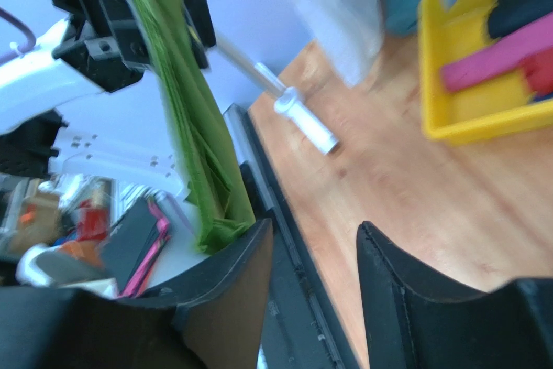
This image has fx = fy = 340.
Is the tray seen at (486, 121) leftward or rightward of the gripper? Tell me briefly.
The answer is right.
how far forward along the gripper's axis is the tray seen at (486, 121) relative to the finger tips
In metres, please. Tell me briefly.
0.220 meters more.
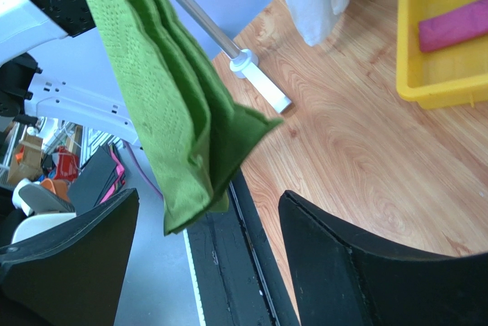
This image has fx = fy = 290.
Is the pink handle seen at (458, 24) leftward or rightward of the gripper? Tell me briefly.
The answer is right.
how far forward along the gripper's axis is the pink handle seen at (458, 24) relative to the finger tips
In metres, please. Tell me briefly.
0.267 meters more.
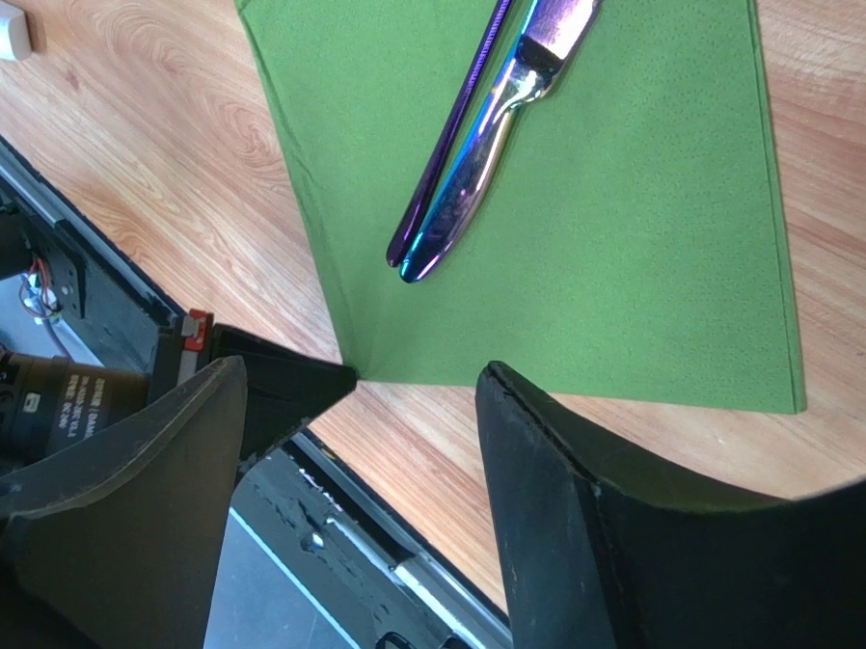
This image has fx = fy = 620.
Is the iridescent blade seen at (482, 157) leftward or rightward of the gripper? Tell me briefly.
The answer is right.
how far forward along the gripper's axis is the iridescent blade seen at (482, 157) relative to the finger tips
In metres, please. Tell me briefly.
0.105 meters more.
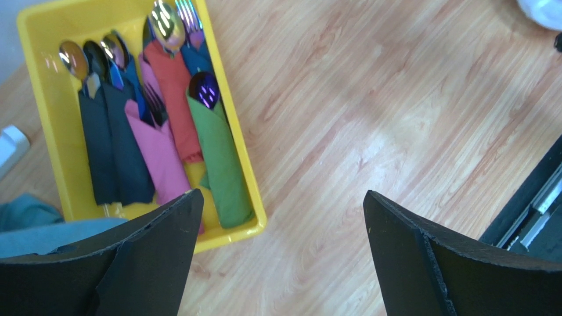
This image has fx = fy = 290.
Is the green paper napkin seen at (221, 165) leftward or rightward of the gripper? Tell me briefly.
The answer is left.
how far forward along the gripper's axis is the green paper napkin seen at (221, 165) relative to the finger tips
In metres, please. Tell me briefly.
0.158 meters more.
